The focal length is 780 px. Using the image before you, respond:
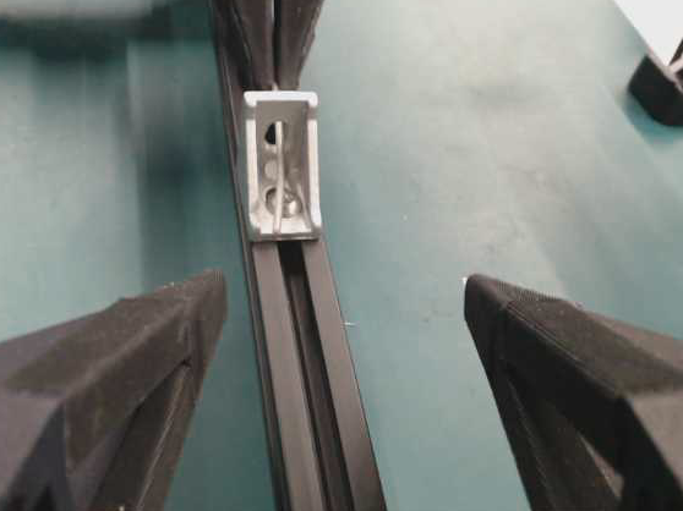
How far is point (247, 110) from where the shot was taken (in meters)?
0.194

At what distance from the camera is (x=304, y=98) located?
0.647 feet

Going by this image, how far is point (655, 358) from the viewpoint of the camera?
0.340ft

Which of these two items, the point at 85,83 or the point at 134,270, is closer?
the point at 134,270

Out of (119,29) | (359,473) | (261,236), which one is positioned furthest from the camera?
(119,29)

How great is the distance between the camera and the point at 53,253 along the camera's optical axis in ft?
0.752

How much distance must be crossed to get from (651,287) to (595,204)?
41 mm

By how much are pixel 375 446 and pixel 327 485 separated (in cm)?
4.8

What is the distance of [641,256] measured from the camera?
277 millimetres

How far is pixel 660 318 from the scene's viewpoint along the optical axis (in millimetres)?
257

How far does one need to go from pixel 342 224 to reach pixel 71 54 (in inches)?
5.07

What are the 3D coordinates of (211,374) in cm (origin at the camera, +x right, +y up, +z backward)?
(-3.5, -3.2, -21.0)

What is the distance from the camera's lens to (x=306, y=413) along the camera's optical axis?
0.167 meters

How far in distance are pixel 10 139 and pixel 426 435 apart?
16.7 centimetres

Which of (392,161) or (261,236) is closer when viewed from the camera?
(261,236)

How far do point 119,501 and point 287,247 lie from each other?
9.6 cm

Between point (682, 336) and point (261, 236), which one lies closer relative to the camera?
point (261, 236)

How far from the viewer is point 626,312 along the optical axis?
25.6cm

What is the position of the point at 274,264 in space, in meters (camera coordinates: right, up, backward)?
(-0.017, -0.002, -0.193)

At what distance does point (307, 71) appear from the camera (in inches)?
12.53

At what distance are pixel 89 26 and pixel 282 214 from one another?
16.3 centimetres

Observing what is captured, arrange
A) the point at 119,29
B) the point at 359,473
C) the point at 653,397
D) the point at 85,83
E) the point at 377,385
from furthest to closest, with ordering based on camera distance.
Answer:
the point at 119,29
the point at 85,83
the point at 377,385
the point at 359,473
the point at 653,397

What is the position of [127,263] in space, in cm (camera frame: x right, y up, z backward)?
(-6.4, -0.2, -23.2)
